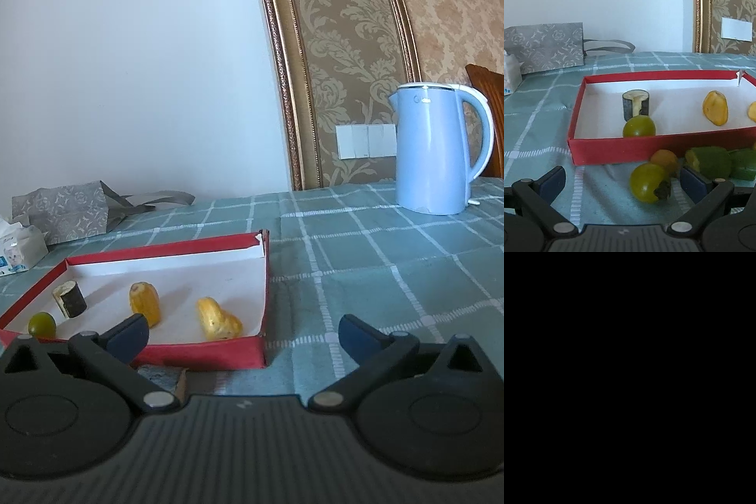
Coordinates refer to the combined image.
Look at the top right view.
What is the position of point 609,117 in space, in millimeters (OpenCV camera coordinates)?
(-29, -11, 280)

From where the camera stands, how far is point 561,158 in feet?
0.69

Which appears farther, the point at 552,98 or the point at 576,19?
the point at 576,19

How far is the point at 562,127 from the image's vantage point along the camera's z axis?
26.1 cm

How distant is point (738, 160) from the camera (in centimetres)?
16.8

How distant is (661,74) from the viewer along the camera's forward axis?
0.35 metres

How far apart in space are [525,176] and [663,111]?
0.21 m

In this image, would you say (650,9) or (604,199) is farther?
(650,9)

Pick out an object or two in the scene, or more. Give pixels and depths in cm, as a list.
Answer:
- red box [679, 144]: 19.2 cm
- orange fruit [663, 158]: 17.6 cm
- grey paper bag [537, 47]: 45.3 cm
- checked green tablecloth [524, 113]: 29.8 cm
- green round fruit [647, 187]: 14.2 cm

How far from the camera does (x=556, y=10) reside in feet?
2.18

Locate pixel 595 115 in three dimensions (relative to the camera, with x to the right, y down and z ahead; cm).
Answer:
(-4.9, -1.5, 28.5)

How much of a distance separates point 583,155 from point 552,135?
77mm

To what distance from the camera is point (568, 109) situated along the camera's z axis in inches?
11.97

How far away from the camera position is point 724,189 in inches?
3.43

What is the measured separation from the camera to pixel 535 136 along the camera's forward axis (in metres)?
0.25

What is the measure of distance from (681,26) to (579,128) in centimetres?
72.8

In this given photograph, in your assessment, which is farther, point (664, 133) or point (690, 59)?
point (690, 59)

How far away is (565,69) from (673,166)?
419 mm
